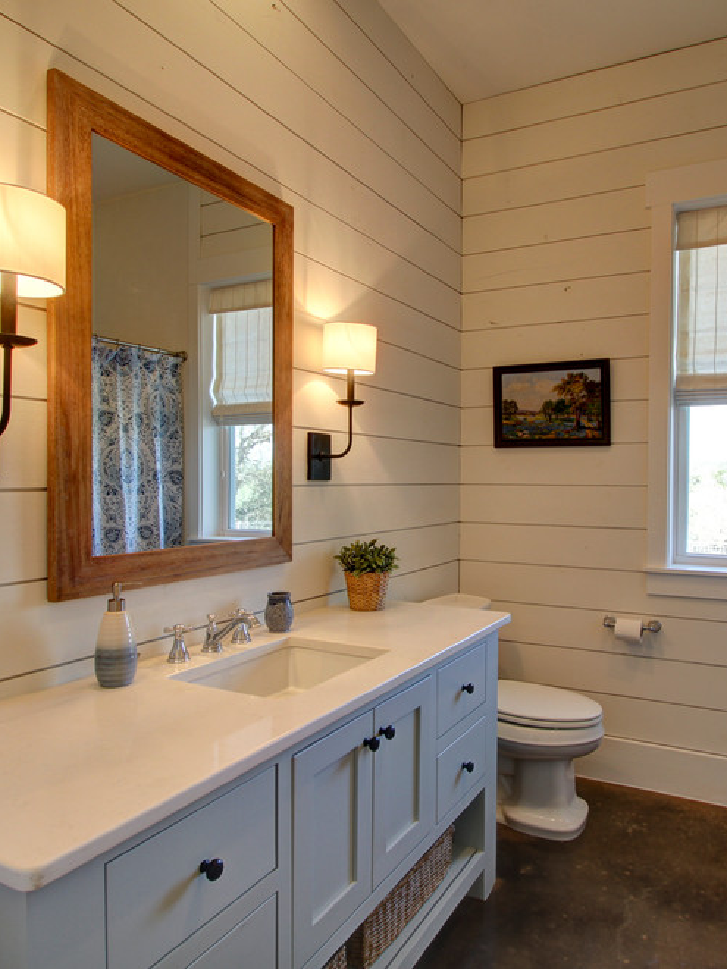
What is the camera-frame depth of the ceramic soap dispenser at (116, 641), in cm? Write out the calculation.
Opposite edges: (116, 582), (116, 688)
True size parallel to the image plane: about 21.1 cm
Apparent size = 688 - 582 = 106 px
Focal length: about 630 px
Depth = focal length * true size / apparent size = 630 * 21.1 / 106 = 125.4 cm
